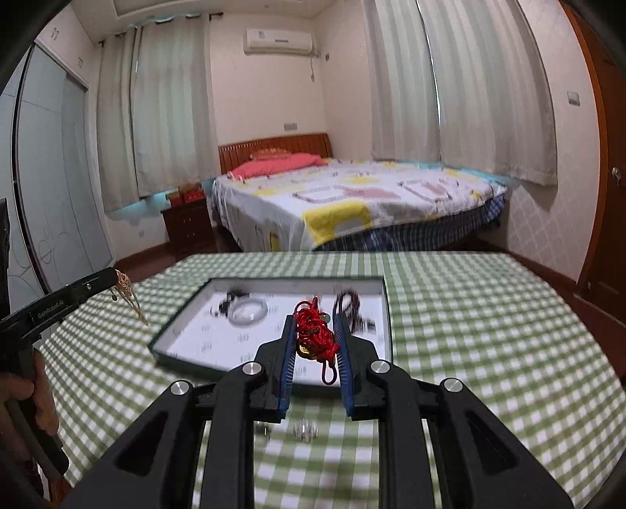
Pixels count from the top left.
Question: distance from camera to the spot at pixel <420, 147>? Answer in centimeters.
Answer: 161.9 cm.

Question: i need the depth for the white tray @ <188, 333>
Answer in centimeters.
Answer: 34.7 cm.

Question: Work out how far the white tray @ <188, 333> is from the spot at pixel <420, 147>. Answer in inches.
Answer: 76.4 in.

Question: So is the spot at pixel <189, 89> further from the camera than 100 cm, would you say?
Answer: Yes.

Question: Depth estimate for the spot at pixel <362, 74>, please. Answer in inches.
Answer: 75.5 in.

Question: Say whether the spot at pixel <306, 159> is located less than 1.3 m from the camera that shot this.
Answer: No.

